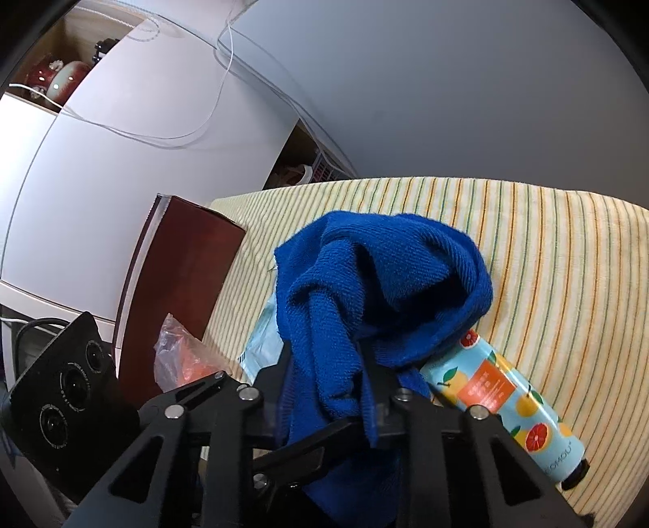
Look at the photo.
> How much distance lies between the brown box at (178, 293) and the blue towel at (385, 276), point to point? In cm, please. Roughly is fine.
25
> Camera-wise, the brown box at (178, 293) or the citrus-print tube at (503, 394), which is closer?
citrus-print tube
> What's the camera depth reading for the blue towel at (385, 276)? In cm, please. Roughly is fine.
10
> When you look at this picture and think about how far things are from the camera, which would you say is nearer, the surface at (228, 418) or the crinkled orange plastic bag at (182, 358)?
surface at (228, 418)
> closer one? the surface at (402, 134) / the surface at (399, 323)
surface at (399, 323)
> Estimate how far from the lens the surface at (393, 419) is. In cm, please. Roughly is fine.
7
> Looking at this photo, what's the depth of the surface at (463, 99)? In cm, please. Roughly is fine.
33
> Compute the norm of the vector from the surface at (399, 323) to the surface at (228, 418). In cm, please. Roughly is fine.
9
